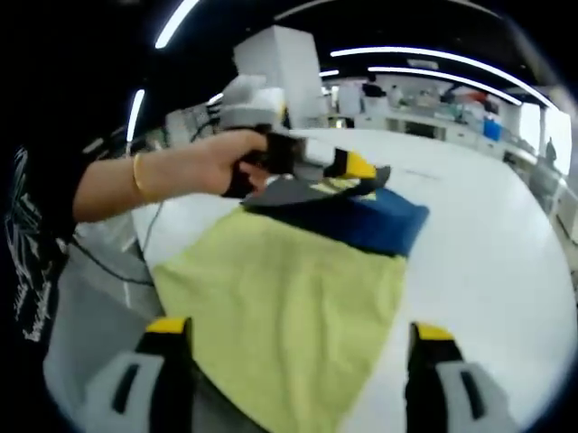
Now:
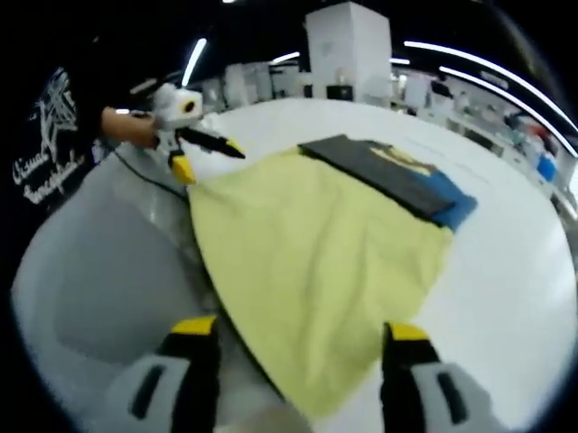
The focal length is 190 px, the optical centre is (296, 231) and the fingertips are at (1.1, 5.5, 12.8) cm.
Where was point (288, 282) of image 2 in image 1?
[261, 353]
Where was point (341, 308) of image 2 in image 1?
[313, 366]
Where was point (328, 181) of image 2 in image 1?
[274, 237]
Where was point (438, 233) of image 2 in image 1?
[391, 264]
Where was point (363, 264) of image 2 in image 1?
[323, 321]
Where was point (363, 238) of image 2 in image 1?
[319, 291]
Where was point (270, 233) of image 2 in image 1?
[233, 309]
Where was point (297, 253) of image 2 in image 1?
[261, 320]
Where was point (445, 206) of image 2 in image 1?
[395, 231]
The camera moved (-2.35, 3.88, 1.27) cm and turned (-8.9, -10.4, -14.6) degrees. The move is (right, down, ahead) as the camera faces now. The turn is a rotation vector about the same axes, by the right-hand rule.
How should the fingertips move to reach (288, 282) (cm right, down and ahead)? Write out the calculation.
In image 1: (261, 353)
Lens distortion: too large to triangulate
Depth ≈ 16.5 cm
Right of the camera = (x − centre x) × depth ÷ focal length = (288 − 296) × 16.5 ÷ 190 = -0.7 cm
Down from the camera = (y − centre y) × depth ÷ focal length = (282 − 231) × 16.5 ÷ 190 = 4.4 cm
From the fingertips = (right, down, depth) − fingertips = (-0.7, 4.4, 16.5) − (1.1, 5.5, 12.8) = (-1.8, -1.1, 3.7) cm
If I closed now, would that point be between the fingertips? no
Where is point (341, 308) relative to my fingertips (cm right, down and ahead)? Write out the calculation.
In image 1: (313, 366)
Lens distortion: too large to triangulate
Depth ≈ 14.0 cm
Right of the camera ≈ 3.6 cm
Down from the camera ≈ 6.2 cm
From the fingertips = (right, down, depth) − fingertips = (3.6, 6.2, 14.0) − (1.1, 5.5, 12.8) = (2.5, 0.7, 1.2) cm
If I closed now, would that point be between the fingertips? maybe
